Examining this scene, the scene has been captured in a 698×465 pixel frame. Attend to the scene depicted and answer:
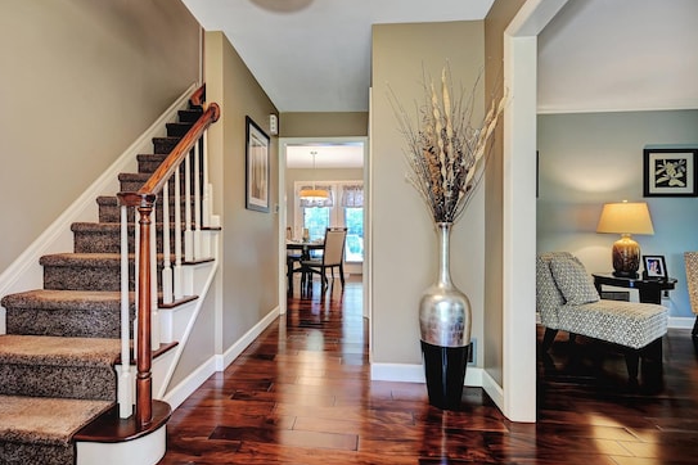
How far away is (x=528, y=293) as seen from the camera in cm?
188

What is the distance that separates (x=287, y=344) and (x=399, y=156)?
1.83 metres

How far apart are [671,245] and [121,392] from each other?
5077mm

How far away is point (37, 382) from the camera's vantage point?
1504 mm

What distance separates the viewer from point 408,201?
235cm

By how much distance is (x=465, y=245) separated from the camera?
2332mm

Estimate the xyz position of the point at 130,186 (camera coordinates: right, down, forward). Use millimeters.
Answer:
(-1684, -350, 2637)

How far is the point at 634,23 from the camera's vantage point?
8.06ft

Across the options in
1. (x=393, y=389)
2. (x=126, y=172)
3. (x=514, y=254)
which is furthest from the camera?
(x=126, y=172)

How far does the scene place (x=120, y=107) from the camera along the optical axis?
2.69m

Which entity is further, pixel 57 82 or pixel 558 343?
pixel 558 343

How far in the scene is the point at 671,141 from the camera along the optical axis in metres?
3.98

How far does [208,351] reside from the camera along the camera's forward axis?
7.57ft

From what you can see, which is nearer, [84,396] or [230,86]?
[84,396]

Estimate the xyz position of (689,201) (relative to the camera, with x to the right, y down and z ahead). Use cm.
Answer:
(358, -33, 397)

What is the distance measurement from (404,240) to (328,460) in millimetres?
1315

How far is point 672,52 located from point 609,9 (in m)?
1.05

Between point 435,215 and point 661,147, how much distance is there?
3528mm

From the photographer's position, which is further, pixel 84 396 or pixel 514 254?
pixel 514 254

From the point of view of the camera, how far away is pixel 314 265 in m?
5.49

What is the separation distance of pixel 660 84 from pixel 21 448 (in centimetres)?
516

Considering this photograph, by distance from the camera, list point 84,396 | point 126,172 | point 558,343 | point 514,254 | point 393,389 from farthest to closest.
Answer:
point 558,343
point 126,172
point 393,389
point 514,254
point 84,396

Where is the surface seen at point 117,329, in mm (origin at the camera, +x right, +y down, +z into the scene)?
(-1179, 493, 1748)
